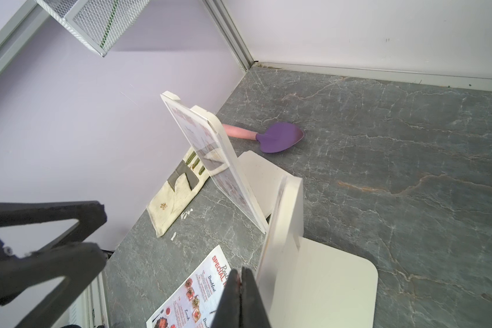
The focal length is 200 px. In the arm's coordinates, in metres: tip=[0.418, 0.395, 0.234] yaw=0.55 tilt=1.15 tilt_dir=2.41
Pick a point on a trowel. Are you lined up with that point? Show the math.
Trowel: at (278, 141)
Where the gripper would land if lowered vertically: (330, 303)
Error right in the image ~ -0.035 m
Error up in the image ~ 0.256 m
Image right, in the arm's axes = (cos(yaw), sin(yaw)) = (cos(0.55), sin(0.55)) = (0.853, 0.523)
Image up, in the arm's axes = (-sin(yaw), cos(yaw)) = (-0.523, 0.853)
Move = error right * image right + error up * image up = -0.035 * (0.853, 0.523) + 0.256 * (-0.523, 0.853) = (-0.164, 0.200) m
Target = tip + move = (0.418, 0.395) + (-0.164, 0.200) = (0.254, 0.595) m
Distance to move = sqrt((-0.164)**2 + 0.200**2) = 0.259 m
Lined up (within 0.02 m)? 0.259 >= 0.02, so no
